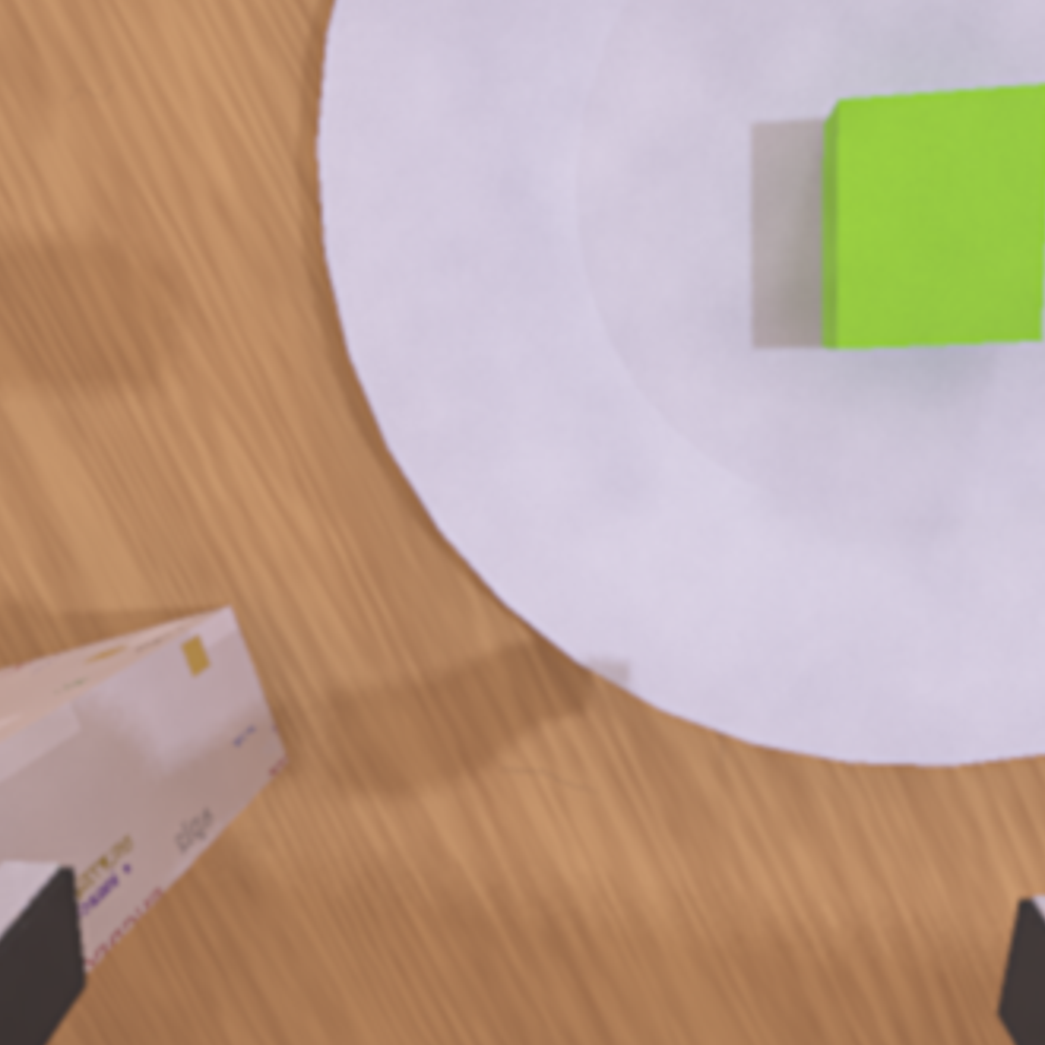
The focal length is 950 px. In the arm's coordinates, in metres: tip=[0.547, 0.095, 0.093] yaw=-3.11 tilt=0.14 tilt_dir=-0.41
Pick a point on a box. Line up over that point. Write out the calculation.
Box: pixel (11, 793)
Where the gripper would land: (617, 660)
Gap right in the picture ≈ -0.086 m
Gap up in the picture ≈ -0.006 m
Picture right, in the arm's axes = (cos(yaw), sin(yaw)) = (cos(-3.11), sin(-3.11)) = (-1.000, -0.032)
Picture up, in the arm's axes = (-sin(yaw), cos(yaw)) = (0.032, -1.000)
Move = gap right × picture right + gap up × picture up = -0.086 × (-1.000, -0.032) + (-0.006) × (0.032, -1.000) = (0.086, 0.009) m
Target = tip + move = (0.547, 0.095) + (0.086, 0.009) = (0.633, 0.104) m
Length of the move = √(0.086² + 0.009²) = 0.086 m
Lined up already (within 0.02 m)? 0.086 ≥ 0.02, so no
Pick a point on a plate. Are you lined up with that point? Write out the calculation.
Plate: pixel (875, 501)
Where the gripper would land: (617, 660)
Gap right in the picture ≈ 0.049 m
Gap up in the picture ≈ 0.033 m
Picture right, in the arm's axes = (cos(yaw), sin(yaw)) = (cos(-3.11), sin(-3.11)) = (-1.000, -0.032)
Picture up, in the arm's axes = (-sin(yaw), cos(yaw)) = (0.032, -1.000)
Move = gap right × picture right + gap up × picture up = 0.049 × (-1.000, -0.032) + 0.033 × (0.032, -1.000) = (-0.048, -0.035) m
Target = tip + move = (0.547, 0.095) + (-0.048, -0.035) = (0.499, 0.060) m
Length of the move = √((-0.048)² + (-0.035)²) = 0.059 m
Lined up (within 0.02 m)? 0.059 ≥ 0.02, so no
